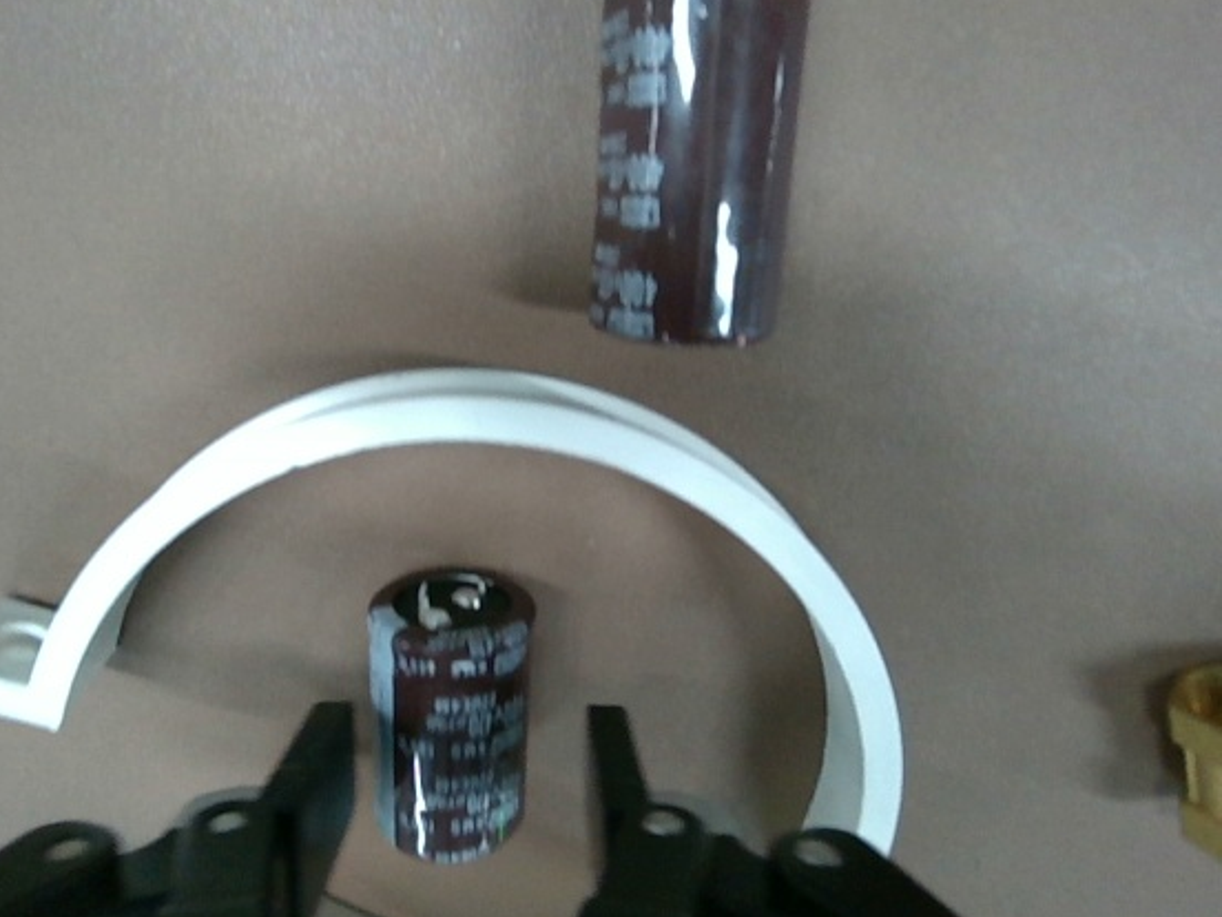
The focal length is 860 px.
The small electrolytic capacitor has a depth from the camera of 14 cm.
The real width of the small electrolytic capacitor is roughly 3 cm.
Taking depth into account, the small electrolytic capacitor at pixel (x=454, y=709) and the white arc-shaped clip at pixel (x=468, y=417) are 5 cm apart.
